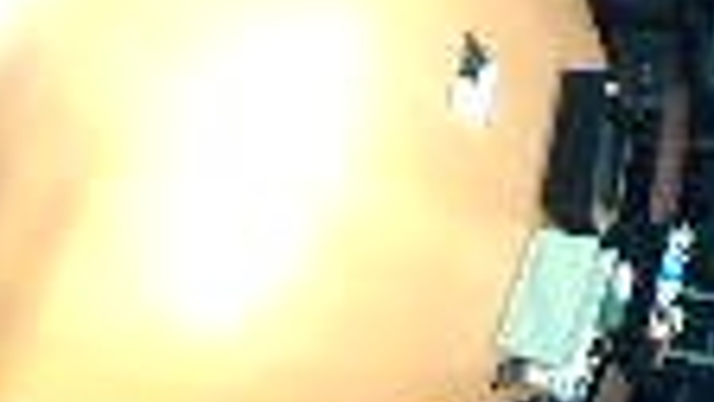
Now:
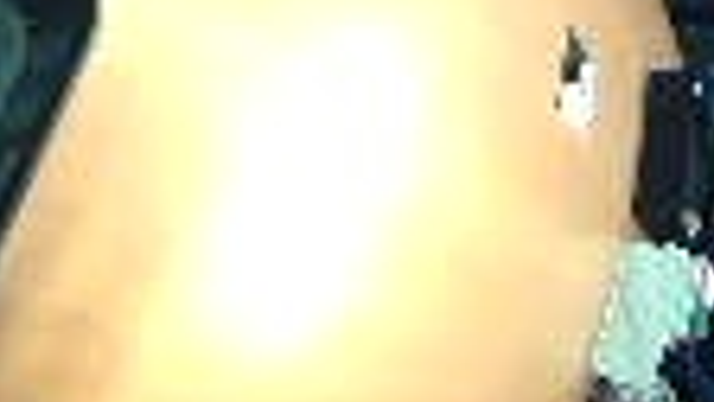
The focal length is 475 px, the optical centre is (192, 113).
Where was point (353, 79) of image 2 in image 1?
[226, 73]
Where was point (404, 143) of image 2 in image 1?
[277, 129]
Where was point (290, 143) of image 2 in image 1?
[163, 127]
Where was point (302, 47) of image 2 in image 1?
[177, 45]
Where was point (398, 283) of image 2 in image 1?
[272, 253]
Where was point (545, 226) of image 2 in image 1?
[435, 210]
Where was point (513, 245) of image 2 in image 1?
[398, 226]
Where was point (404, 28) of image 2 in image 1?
[281, 28]
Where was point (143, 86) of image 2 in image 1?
[31, 76]
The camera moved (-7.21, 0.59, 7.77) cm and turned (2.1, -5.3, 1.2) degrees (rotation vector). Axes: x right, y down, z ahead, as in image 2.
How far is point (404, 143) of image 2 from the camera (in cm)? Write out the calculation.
In image 1: (277, 129)
Lens distortion: too large to triangulate
Depth by eye ≈ 49.1 cm
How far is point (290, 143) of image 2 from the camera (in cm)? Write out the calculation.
In image 1: (163, 127)
Lens distortion: small
Corrected for the turn = (163, 127) rotated by (-2.1, 5.3, -1.2) degrees = (207, 145)
Parallax in x = 207 - 290 = -83 px
Pixels from centre = 207 - 192 = 15 px
Depth = (focal length * move right - pixels from centre * move ahead) / parallax = (475 * (-7.21) - 15 * 7.77) / (-83) = (-3424.75 - 116.55) / (-83) = -3541.3 / (-83) = 42.7 cm
